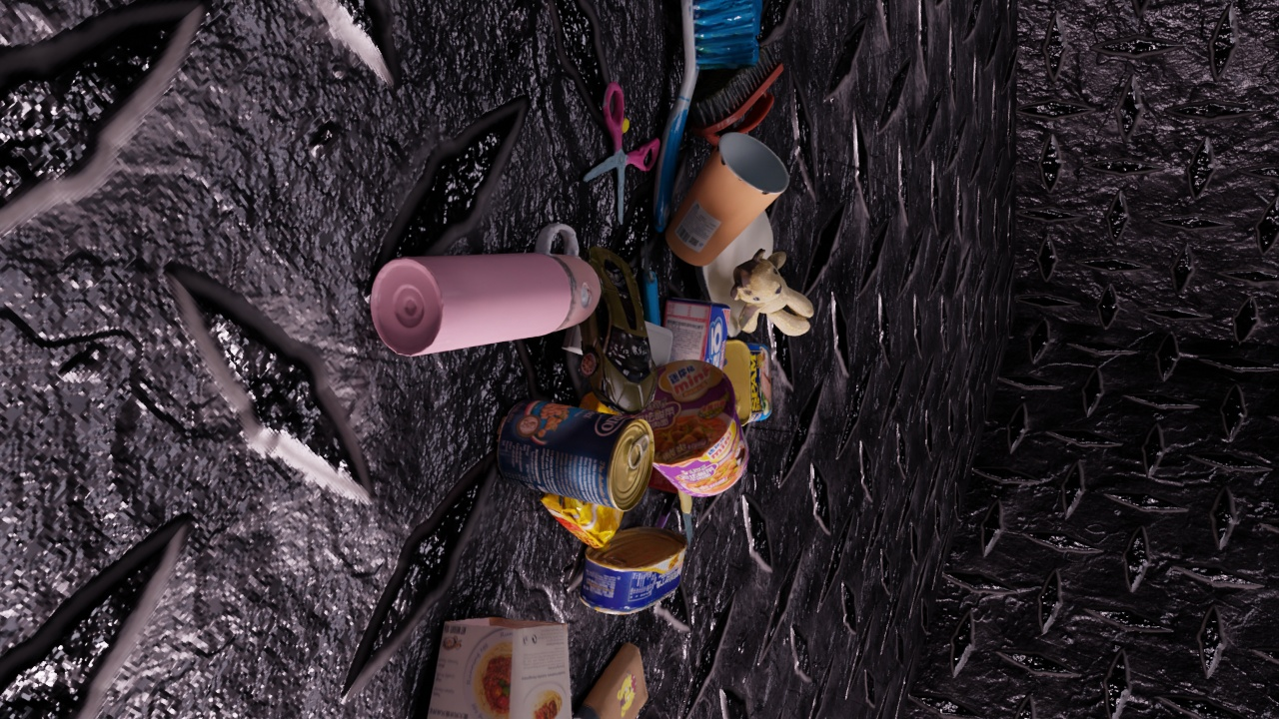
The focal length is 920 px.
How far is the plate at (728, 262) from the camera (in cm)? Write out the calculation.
Edges: (771, 227), (727, 333)
True span parallel to the image plane ≈ 13.1 cm
Span in the image = sqrt((771 - 727)^2 + (333 - 227)^2) = 115 px
Distance = focal length * true span / span in the image = 920 * 13.1 / 115 = 104.8 cm
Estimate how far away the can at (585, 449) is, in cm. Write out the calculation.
Edges: (498, 432), (652, 469)
True span parallel to the image plane ≈ 13.1 cm
Span in the image = sqrt((652 - 498)^2 + (469 - 432)^2) = 158 px
Distance = focal length * true span / span in the image = 920 * 13.1 / 158 = 76.3 cm
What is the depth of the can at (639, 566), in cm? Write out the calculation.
Edges: (583, 571), (682, 571)
True span parallel to the image plane ≈ 10.0 cm
Span in the image = 682 - 583 = 99 px
Distance = focal length * true span / span in the image = 920 * 10.0 / 99 = 92.9 cm
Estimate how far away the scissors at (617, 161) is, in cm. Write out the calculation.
Edges: (611, 81), (621, 224)
True span parallel to the image plane ≈ 13.1 cm
Span in the image = sqrt((621 - 611)^2 + (224 - 81)^2) = 143 px
Distance = focal length * true span / span in the image = 920 * 13.1 / 143 = 84.3 cm
